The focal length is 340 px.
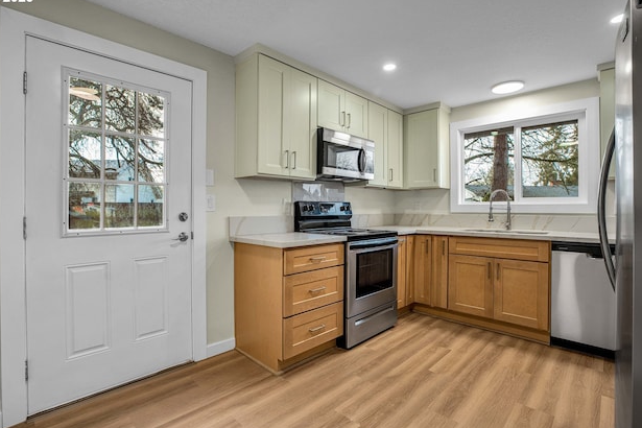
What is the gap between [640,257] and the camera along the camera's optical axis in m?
0.98

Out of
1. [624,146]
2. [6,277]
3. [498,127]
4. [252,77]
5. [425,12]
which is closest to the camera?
[624,146]

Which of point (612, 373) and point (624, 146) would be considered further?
point (612, 373)

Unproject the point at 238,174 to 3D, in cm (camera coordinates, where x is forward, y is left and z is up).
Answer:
(258, 64, 30)

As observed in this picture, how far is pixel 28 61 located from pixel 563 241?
11.9 ft

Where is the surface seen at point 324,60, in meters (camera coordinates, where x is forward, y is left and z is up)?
(2.65, -0.02, 1.22)

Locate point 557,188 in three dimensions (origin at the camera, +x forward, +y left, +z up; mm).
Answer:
(3288, -2317, 252)

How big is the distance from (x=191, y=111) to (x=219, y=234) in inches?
35.5

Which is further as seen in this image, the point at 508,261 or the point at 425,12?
the point at 508,261

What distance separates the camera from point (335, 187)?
11.3 feet

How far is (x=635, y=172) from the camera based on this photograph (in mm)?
985

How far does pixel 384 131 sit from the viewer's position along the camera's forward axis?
3.66 m

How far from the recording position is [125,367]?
206cm

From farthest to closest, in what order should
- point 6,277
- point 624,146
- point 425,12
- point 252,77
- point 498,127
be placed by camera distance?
point 498,127 → point 252,77 → point 425,12 → point 6,277 → point 624,146

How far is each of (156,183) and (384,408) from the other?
6.35 feet

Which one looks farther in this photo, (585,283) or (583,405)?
(585,283)

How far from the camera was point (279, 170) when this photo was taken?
8.38ft

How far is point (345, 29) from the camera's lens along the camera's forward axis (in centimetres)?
220

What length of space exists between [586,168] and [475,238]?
1.22 m

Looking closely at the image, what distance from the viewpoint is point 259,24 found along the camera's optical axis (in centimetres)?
214

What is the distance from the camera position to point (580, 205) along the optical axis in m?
3.08

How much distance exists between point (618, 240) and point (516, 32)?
1610 mm

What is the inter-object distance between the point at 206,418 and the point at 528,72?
11.3ft
